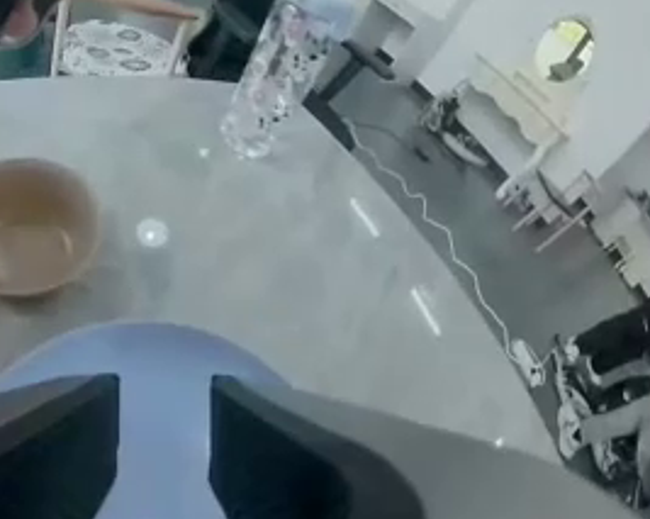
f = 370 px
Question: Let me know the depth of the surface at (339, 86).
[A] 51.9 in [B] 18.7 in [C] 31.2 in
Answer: A

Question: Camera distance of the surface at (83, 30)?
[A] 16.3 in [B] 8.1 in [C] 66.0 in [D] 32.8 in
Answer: D

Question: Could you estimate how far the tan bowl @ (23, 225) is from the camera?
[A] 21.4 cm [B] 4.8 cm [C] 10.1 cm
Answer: A

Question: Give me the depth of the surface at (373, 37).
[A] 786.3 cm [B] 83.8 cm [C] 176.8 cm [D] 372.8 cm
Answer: D

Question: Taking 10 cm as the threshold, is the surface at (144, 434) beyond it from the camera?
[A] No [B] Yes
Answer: B

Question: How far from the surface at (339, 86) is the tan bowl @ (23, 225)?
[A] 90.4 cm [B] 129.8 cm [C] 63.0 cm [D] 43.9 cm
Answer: B

